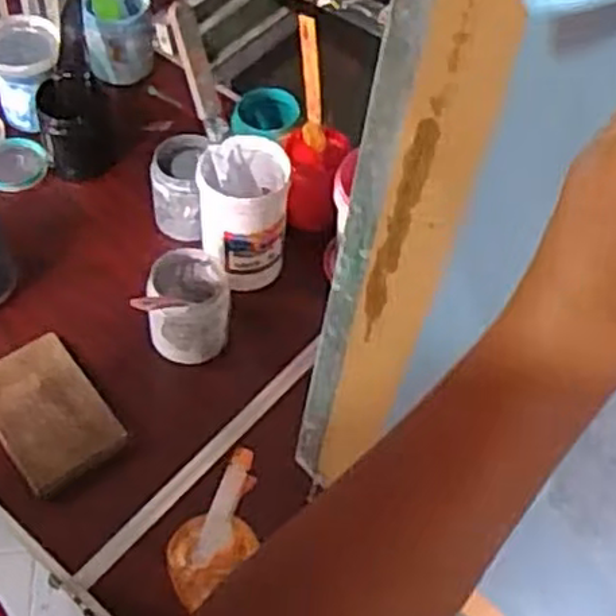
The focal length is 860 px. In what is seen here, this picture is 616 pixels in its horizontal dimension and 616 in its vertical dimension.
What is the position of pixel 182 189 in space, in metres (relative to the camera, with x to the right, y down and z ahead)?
(-0.139, -0.131, 0.945)

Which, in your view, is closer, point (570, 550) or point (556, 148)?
point (556, 148)

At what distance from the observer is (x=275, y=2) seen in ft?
4.60

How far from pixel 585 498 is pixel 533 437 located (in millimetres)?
210

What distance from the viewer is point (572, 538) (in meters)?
0.54

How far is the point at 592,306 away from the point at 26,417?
643mm

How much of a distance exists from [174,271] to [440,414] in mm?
603

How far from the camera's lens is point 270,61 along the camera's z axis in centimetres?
143.2

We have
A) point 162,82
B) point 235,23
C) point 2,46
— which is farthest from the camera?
point 235,23

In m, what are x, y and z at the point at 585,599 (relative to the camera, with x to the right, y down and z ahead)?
(0.173, 0.183, 0.564)

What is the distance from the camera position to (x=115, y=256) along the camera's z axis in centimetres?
99.9

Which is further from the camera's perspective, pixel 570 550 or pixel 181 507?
pixel 181 507

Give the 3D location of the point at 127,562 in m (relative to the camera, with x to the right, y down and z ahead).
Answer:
(-0.163, 0.230, 0.773)

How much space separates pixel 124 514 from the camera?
0.80m

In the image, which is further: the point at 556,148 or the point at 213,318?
the point at 213,318

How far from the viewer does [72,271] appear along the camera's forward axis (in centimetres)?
98.3

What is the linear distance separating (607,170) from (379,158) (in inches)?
7.76

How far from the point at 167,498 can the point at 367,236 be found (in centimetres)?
38.8

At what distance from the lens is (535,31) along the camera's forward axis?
37.3 cm

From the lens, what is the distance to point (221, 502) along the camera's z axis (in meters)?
0.68

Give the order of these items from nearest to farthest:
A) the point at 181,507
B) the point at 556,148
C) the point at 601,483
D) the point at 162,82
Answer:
the point at 556,148 < the point at 601,483 < the point at 181,507 < the point at 162,82

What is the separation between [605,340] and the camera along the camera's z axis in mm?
330

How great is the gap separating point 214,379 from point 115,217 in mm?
272
